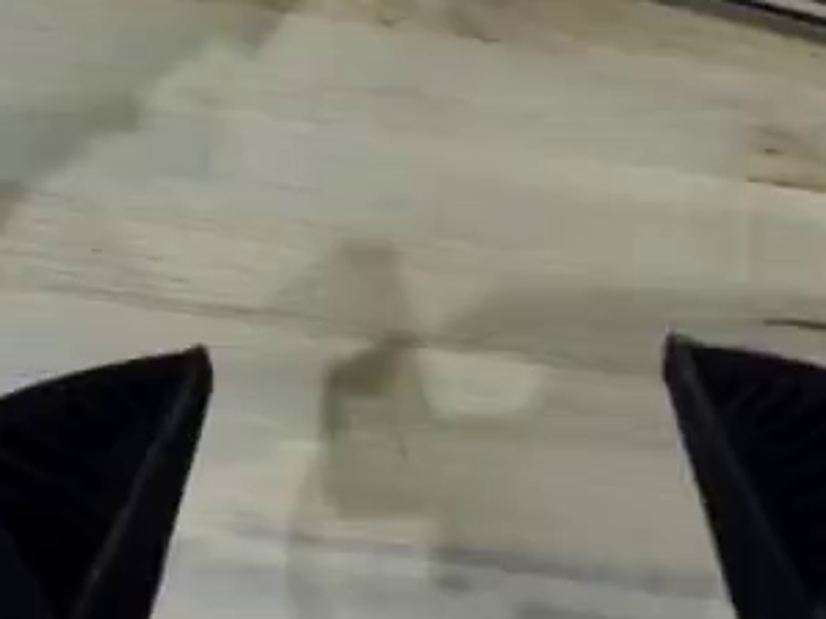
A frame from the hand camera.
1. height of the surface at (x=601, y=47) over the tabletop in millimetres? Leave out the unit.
0
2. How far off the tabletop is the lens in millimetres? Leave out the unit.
433
